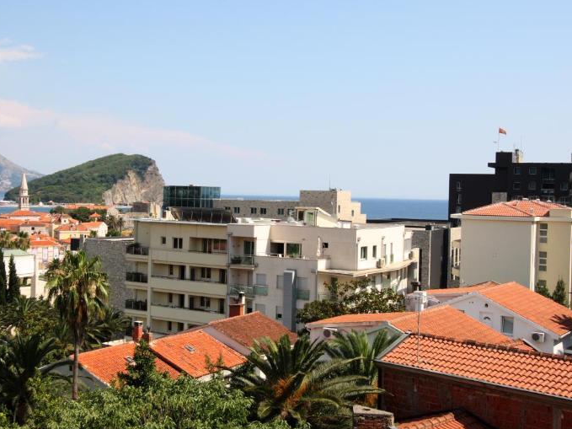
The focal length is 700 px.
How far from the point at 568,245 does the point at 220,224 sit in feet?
85.7

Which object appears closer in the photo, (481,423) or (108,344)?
(481,423)

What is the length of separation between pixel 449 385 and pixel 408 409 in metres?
1.17

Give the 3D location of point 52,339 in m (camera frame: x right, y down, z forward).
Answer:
(-9.48, 5.08, 27.83)

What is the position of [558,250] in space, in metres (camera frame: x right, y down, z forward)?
(20.50, 2.72, 54.58)

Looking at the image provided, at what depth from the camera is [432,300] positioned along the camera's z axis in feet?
118

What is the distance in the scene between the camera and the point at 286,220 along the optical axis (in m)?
61.6

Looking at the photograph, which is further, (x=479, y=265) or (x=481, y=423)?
(x=479, y=265)

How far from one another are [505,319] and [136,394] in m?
21.8

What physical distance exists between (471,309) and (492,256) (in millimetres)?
22441

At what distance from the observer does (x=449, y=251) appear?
69934 mm

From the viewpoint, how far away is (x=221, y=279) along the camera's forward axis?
49671 mm

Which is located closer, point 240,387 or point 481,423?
point 481,423

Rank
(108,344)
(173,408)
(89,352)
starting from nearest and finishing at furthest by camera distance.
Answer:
(173,408) < (89,352) < (108,344)

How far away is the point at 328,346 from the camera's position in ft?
72.5

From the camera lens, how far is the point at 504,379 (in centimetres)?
1466

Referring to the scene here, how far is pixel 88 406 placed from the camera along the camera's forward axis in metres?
15.6

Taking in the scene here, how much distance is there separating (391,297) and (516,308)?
1027 cm

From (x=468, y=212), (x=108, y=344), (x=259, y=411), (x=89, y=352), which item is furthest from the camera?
(x=468, y=212)

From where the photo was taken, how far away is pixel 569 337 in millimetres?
32492

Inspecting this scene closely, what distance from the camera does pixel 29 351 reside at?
26.4 m

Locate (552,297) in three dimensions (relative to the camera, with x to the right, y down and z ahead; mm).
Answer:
(17431, 5479, 47601)

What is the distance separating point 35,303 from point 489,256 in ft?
115
